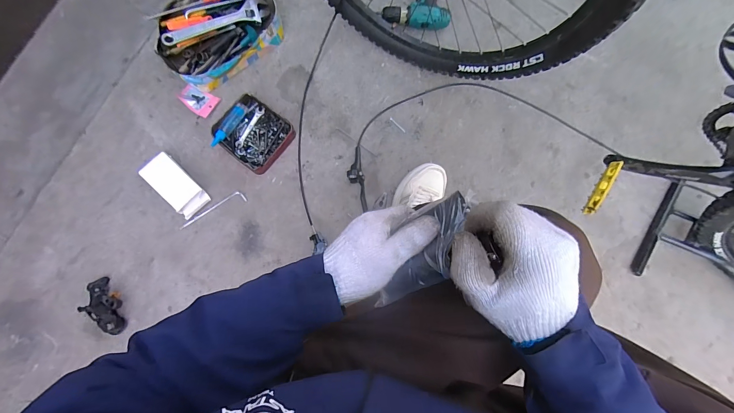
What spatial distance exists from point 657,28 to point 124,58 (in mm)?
1525

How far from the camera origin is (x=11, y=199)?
2.542 ft

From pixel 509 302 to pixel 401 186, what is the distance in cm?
59.4

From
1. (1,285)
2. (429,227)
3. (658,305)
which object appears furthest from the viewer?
(658,305)

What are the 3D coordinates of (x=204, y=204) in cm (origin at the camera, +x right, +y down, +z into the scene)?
(-40.6, -0.5, 79.2)

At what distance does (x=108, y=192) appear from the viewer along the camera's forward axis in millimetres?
787

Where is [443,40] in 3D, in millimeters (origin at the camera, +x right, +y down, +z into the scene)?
(218, -474, 903)

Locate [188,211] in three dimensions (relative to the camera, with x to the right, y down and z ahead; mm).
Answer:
(-441, 12, 782)

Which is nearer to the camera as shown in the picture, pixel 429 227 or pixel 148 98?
pixel 429 227

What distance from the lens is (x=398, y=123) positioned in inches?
33.96

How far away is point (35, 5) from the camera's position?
85.1 centimetres

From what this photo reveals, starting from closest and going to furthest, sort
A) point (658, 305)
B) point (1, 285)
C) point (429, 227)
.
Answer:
point (429, 227) → point (1, 285) → point (658, 305)

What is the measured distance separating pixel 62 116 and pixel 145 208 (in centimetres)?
32.0

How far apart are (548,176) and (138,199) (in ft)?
3.54

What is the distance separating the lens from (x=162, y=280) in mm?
774

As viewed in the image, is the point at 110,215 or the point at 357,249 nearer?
the point at 357,249

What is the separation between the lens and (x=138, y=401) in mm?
256

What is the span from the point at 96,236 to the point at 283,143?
0.51 metres

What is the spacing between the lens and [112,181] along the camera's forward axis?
790 mm

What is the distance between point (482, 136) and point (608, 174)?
33.2 centimetres

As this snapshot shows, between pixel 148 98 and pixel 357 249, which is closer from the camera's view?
pixel 357 249

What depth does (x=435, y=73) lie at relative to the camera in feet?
2.83

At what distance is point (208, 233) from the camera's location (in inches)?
31.46
